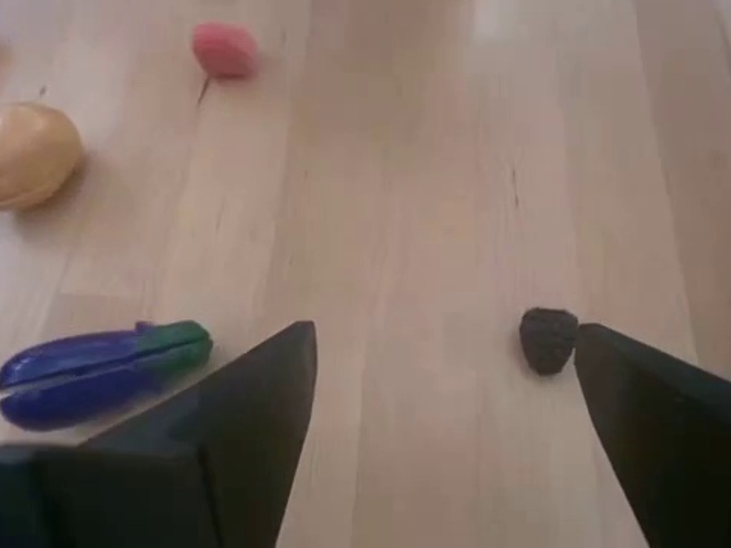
Side of the small dark berry with respect to the end effector: left or right?
right
sideways move needed to align with the purple eggplant?
left by 11.9 cm
If I'm looking through this camera, how far away is the small dark berry?
20.0 cm
What up/down adjustment of the end effector, in its own frame, centers it on the purple eggplant?
down by 4.3 cm
